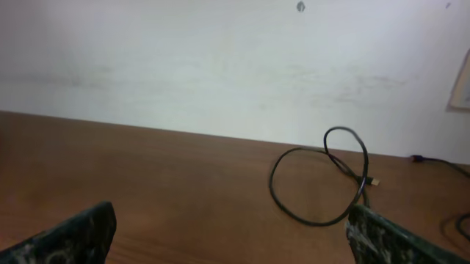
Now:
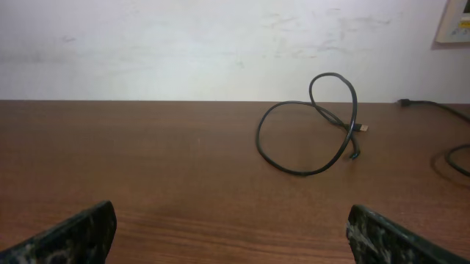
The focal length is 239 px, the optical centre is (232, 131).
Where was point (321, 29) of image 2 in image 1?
[339, 83]
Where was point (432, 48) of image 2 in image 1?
[446, 110]
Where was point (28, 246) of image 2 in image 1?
on the gripper
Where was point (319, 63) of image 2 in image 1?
[334, 113]
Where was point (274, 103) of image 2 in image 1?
[289, 147]
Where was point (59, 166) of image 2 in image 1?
[84, 187]
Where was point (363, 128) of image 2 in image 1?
[374, 182]
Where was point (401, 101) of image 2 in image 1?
[413, 157]
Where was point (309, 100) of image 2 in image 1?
[323, 148]
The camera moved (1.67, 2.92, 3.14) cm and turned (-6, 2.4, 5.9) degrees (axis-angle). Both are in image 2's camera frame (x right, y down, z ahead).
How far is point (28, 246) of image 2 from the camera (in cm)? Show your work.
Same point in image 1: it moves with the camera, so can't triangulate
Depth by eye ≈ 6.1 cm
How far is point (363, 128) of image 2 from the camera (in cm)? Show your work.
Same point in image 1: (374, 182)
Lens distortion: small
Without the rotation = (374, 182) rotated by (6, -2.4, -5.9) degrees = (362, 142)
Disparity in y = 142 - 128 = 14 px
Pixels from centre = 142 - 131 = 11 px
Depth = (focal length * move down - pixels from centre * move ahead) / disparity = (239 * 2.92 - 11 * 3.14) / 14 = (697.88 - 34.54) / 14 = 663.34 / 14 = 47.4 cm
